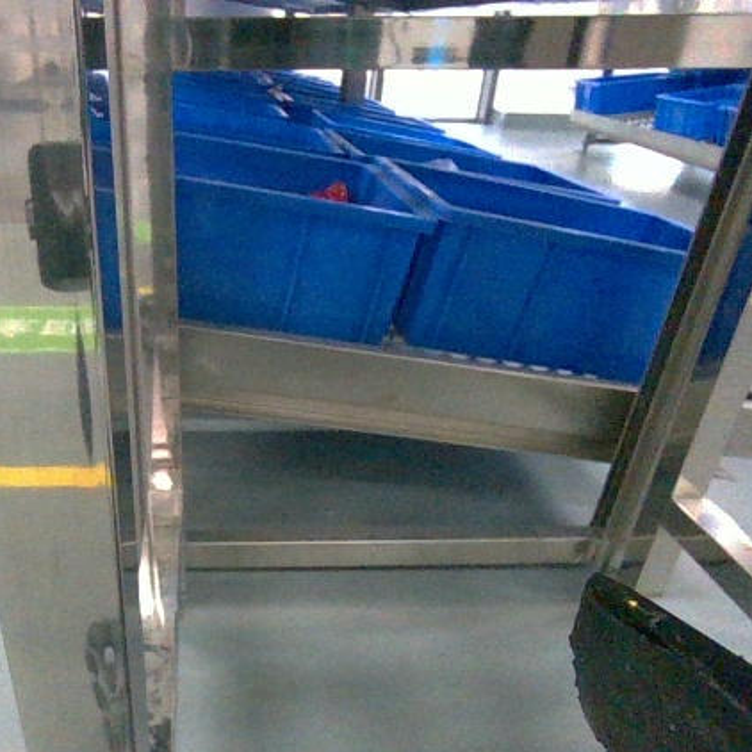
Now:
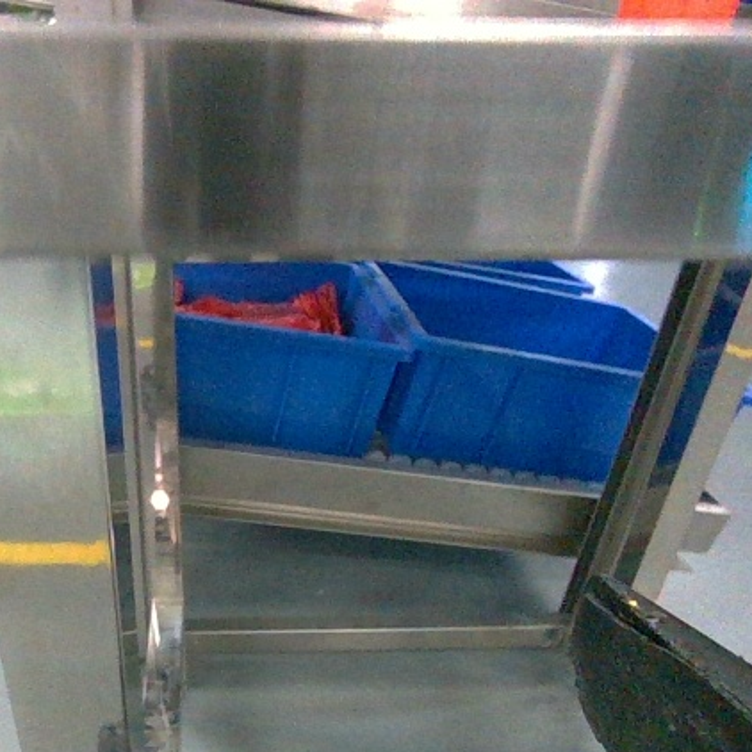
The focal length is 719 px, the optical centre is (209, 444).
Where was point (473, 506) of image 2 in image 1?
[499, 402]
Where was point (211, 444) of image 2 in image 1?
[215, 327]
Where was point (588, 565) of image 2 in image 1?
[623, 473]
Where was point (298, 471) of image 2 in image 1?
[309, 358]
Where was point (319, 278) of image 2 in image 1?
[330, 179]
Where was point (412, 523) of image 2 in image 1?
[433, 420]
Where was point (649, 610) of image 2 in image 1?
on the gripper
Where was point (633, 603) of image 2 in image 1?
on the gripper
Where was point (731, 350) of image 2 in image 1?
out of view
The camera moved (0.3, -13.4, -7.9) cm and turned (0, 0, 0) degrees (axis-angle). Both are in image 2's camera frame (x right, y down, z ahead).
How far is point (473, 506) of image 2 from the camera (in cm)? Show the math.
In image 1: (499, 402)
Lens distortion: small
With the camera's turn undone = (499, 402) rotated by (0, 0, 0) degrees = (499, 402)
Parallax in y = 402 − 506 = -104 px
Pixels from centre = 402 − 444 = -42 px
Depth = (focal length × move down − pixels from centre × move ahead) / parallax = (719 × (-13.4) − (-42) × (-7.9)) / (-104) = (-9634.6 − 331.8) / (-104) = -9966.4 / (-104) = 95.8 cm
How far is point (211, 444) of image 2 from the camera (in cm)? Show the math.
In image 1: (215, 327)
Lens distortion: small
With the camera's turn undone = (215, 327) rotated by (0, 0, 0) degrees = (215, 327)
Parallax in y = 327 − 444 = -117 px
Pixels from centre = 327 − 444 = -117 px
Depth = (focal length × move down − pixels from centre × move ahead) / parallax = (719 × (-13.4) − (-117) × (-7.9)) / (-117) = (-9634.6 − 924.3) / (-117) = -10558.9 / (-117) = 90.2 cm
